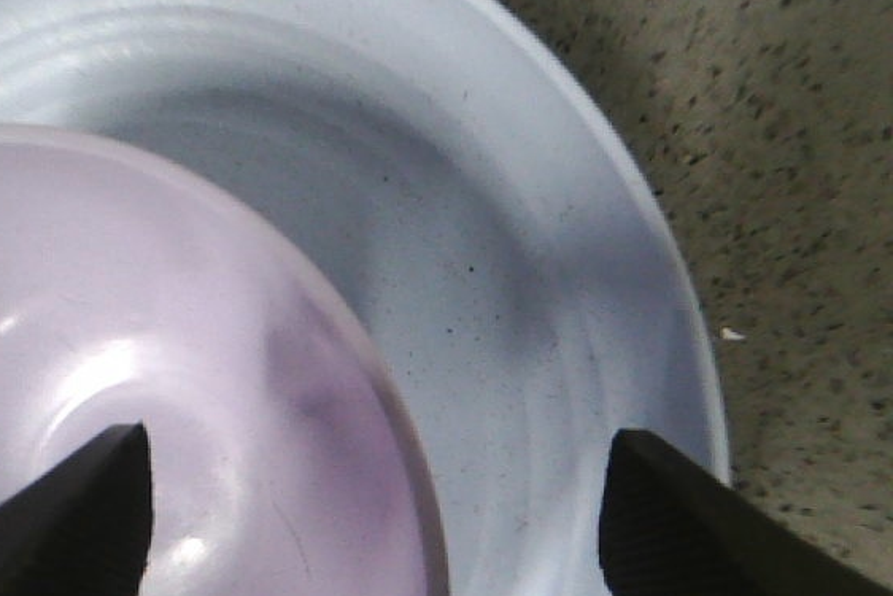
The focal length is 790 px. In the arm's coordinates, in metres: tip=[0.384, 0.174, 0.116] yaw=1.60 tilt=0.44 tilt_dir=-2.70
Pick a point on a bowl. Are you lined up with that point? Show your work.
Bowl: pixel (75, 288)
Spot straight below the gripper: (387, 479)
Gap right in the picture: about -0.067 m
Gap up in the picture: about 0.029 m
Picture right, in the arm's axes = (cos(yaw), sin(yaw)) = (cos(1.60), sin(1.60)) = (-0.029, 1.000)
Picture up, in the arm's axes = (-sin(yaw), cos(yaw)) = (-1.000, -0.029)
Move = gap right * picture right + gap up * picture up = -0.067 * (-0.029, 1.000) + 0.029 * (-1.000, -0.029) = (-0.027, -0.068) m
New position = tip + move = (0.384, 0.174) + (-0.027, -0.068) = (0.357, 0.106) m
Distance to move = sqrt((-0.027)^2 + (-0.068)^2) = 0.073 m
Lined up (within 0.02 m)? 0.073 >= 0.02, so no
